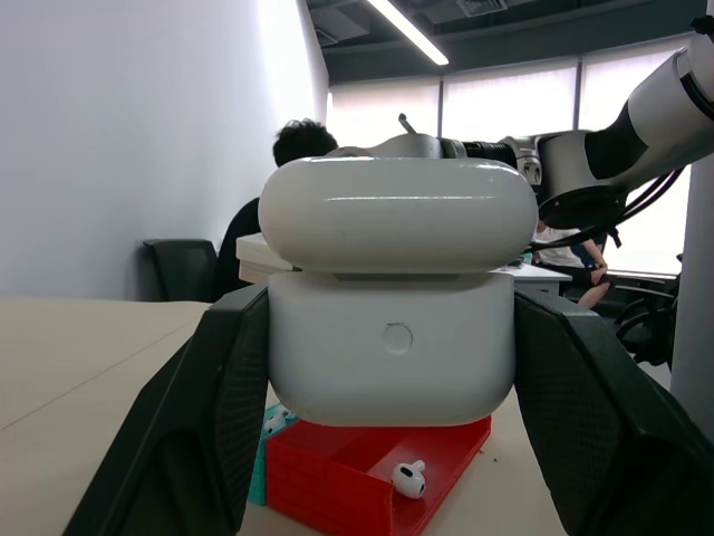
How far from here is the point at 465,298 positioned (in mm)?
87

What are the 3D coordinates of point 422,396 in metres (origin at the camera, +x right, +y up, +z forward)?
(0.013, -0.024, 0.084)

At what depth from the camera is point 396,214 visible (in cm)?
8.0

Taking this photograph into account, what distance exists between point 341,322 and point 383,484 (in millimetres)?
127

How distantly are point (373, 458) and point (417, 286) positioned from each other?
0.22 m

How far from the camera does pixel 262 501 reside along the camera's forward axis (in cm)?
22.9

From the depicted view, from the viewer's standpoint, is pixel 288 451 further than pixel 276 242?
Yes

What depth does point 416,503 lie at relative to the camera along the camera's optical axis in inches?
9.12

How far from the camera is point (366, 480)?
0.19 meters

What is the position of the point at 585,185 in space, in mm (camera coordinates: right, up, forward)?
(175, 64, 333)

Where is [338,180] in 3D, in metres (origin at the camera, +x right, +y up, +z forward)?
(-0.003, 0.017, 0.082)

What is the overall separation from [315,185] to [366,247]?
15 millimetres

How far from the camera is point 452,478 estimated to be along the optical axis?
250mm

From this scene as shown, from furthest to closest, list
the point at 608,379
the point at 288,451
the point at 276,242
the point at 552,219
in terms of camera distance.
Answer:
1. the point at 552,219
2. the point at 288,451
3. the point at 276,242
4. the point at 608,379

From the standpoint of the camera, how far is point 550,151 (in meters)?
0.34

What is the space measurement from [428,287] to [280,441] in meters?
0.16

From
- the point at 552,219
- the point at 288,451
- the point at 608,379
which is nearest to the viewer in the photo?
the point at 608,379

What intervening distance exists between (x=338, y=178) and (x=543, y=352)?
0.05 meters

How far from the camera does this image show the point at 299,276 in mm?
93

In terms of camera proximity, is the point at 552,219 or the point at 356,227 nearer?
the point at 356,227

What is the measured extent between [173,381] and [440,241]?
1.98 inches

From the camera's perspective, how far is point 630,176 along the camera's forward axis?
323 mm

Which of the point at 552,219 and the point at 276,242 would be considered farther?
the point at 552,219
